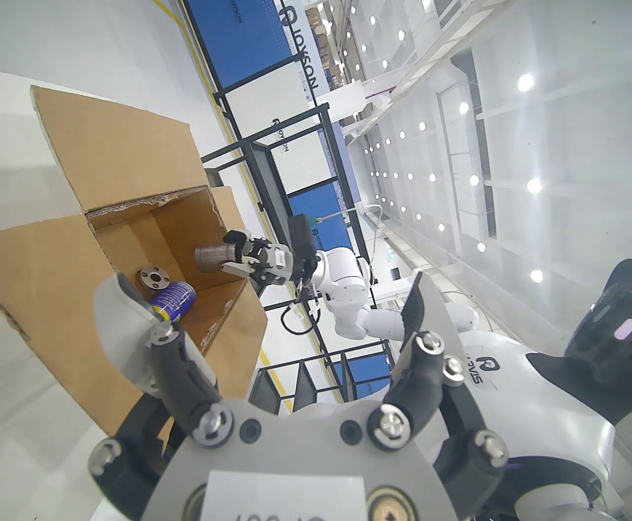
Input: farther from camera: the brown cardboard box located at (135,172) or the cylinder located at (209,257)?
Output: The cylinder.
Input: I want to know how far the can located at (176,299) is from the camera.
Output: 0.451 m.
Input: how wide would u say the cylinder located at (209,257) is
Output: 0.043 m.
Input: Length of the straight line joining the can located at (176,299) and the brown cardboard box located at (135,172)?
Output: 0.241 m.
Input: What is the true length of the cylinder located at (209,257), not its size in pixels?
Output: 0.070 m.
